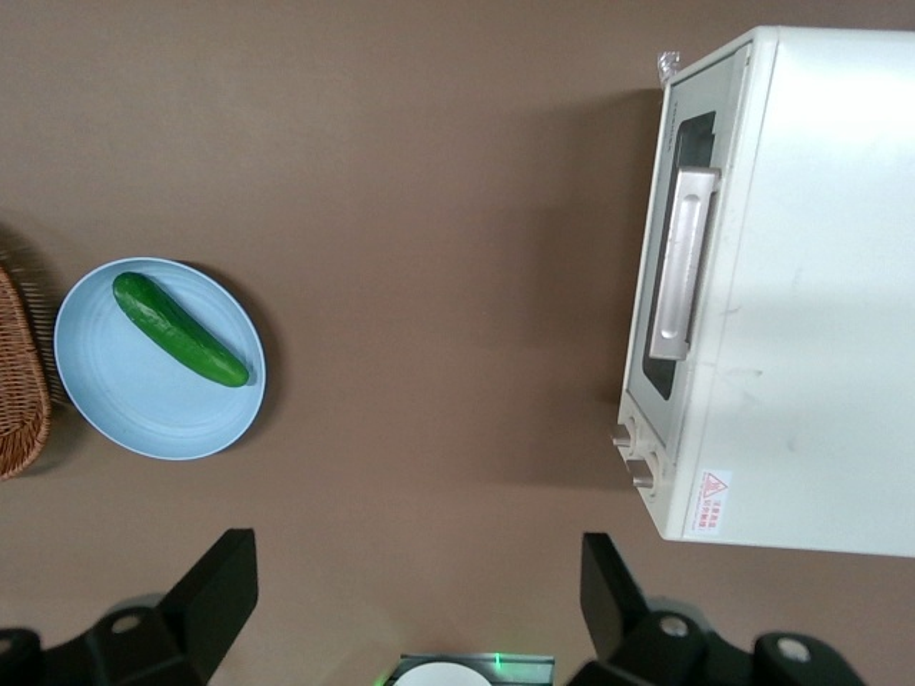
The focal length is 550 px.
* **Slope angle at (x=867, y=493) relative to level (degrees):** 1°
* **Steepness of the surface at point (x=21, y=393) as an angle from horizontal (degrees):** 6°
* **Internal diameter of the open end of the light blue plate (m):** 0.211 m
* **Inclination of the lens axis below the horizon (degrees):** 73°
